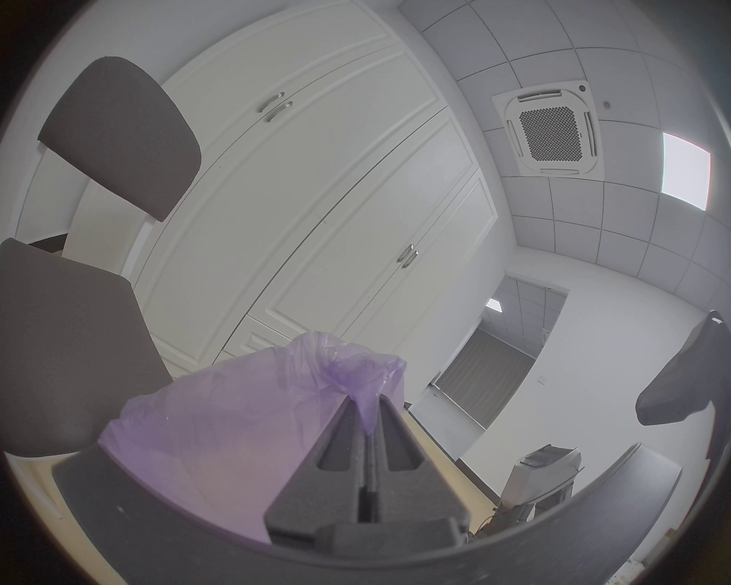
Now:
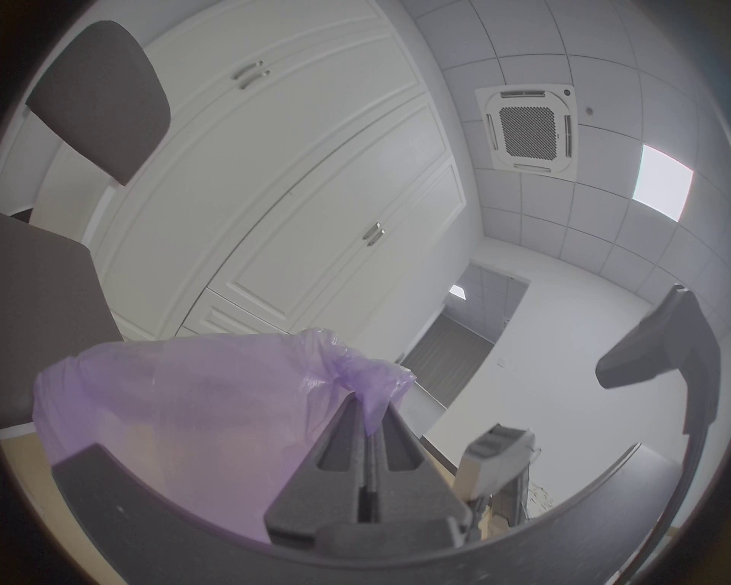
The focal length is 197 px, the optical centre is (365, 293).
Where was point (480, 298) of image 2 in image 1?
[518, 310]
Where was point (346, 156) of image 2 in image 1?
[375, 181]
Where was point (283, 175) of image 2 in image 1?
[316, 204]
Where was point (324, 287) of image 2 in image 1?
[360, 311]
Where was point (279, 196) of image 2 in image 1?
[314, 225]
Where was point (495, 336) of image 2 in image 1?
[536, 350]
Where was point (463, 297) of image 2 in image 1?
[500, 310]
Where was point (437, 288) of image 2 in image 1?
[473, 304]
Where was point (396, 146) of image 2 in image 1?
[423, 166]
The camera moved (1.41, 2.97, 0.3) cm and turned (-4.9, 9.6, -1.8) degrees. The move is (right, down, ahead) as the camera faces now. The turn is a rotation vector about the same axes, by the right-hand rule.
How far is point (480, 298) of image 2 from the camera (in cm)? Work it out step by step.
Match in image 1: (518, 310)
Lens distortion: too large to triangulate
Estimated depth ≈ 419.6 cm
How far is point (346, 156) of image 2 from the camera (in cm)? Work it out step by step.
Match in image 1: (375, 181)
Lens distortion: too large to triangulate
Estimated depth ≈ 66.9 cm
